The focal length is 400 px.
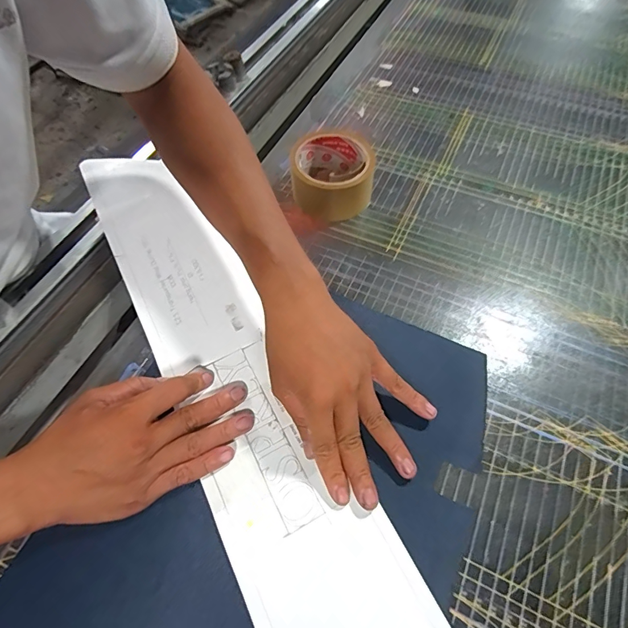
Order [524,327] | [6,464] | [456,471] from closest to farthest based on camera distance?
1. [6,464]
2. [456,471]
3. [524,327]

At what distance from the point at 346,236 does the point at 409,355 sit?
0.155m

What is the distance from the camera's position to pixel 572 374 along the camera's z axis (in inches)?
13.96

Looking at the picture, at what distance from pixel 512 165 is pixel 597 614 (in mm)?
450

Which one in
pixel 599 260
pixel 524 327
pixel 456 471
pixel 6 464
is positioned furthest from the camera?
pixel 599 260

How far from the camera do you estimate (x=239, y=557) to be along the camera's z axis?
0.950ft

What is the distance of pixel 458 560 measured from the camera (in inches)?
11.29

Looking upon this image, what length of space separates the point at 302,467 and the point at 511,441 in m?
0.170

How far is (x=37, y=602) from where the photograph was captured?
28.3 centimetres

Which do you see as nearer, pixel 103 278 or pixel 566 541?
pixel 566 541

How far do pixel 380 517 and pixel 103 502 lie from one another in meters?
0.201

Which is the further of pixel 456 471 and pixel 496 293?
pixel 496 293

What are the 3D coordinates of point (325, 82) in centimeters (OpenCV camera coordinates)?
(1.7, -34.2, 59.6)

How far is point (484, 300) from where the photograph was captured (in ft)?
1.296

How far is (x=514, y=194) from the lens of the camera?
1.535 feet

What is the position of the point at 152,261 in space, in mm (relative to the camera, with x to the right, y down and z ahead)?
(-165, -53, 413)

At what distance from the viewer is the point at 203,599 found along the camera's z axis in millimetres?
277

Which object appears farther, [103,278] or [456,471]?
[103,278]

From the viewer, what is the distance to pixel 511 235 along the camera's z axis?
1.435ft

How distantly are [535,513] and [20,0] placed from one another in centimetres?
48.0

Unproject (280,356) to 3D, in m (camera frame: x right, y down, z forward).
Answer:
(-0.025, 0.032, 0.302)

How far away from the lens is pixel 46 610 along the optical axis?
0.922 ft

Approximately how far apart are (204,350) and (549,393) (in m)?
0.308
